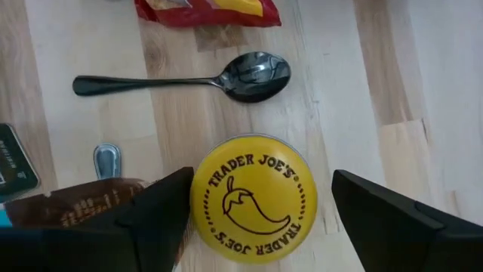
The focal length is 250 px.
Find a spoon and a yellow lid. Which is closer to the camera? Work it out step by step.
Spoon: at (253, 78), depth ≈ 18.0 cm
Yellow lid: at (253, 191), depth ≈ 8.8 cm
Comparison: 8.8 < 18.0
Closer: yellow lid
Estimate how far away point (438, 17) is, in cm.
19.9
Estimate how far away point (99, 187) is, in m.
0.115
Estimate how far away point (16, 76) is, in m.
0.200
